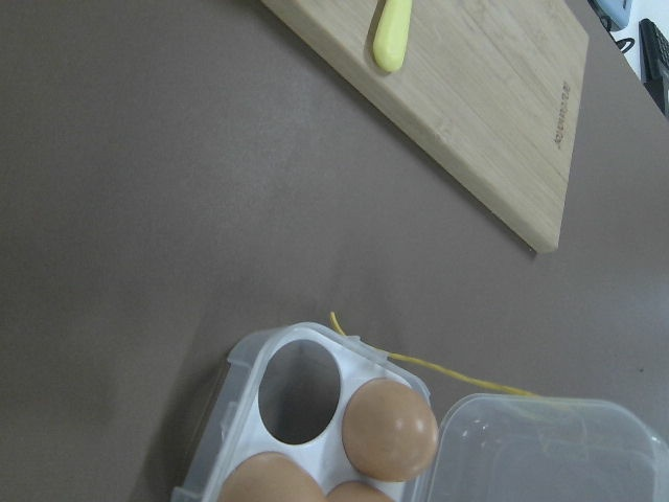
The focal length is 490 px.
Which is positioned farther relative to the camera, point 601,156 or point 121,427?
point 601,156

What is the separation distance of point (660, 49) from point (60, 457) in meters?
1.107

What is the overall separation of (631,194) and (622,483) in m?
0.428

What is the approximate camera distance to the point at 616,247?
48.0 centimetres

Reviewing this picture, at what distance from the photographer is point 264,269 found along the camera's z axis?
0.238m

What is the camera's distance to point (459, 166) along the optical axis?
0.323 meters

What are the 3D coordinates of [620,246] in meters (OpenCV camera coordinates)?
(0.286, -0.008, 0.487)

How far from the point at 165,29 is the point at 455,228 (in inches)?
8.31

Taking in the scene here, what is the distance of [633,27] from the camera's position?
2.896 feet

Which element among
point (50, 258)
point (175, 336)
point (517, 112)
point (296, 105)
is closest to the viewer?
point (50, 258)

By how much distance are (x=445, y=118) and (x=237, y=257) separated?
17.0 centimetres

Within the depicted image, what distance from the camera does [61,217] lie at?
0.612 ft

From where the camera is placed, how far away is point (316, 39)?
265mm

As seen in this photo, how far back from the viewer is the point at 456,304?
12.65 inches

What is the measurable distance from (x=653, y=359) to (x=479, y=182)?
0.324m

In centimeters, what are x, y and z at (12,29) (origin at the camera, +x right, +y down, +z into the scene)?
(-12.4, -8.6, 18.5)

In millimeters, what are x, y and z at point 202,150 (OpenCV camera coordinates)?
(-62, -48, 226)

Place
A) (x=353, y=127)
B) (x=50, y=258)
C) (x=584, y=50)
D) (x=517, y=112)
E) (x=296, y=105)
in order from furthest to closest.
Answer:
(x=584, y=50) → (x=517, y=112) → (x=353, y=127) → (x=296, y=105) → (x=50, y=258)

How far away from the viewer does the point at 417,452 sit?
205mm

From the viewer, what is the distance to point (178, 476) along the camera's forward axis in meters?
0.199

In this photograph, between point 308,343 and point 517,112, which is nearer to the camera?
point 308,343

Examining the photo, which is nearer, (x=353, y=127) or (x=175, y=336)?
(x=175, y=336)

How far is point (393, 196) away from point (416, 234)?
0.096 ft
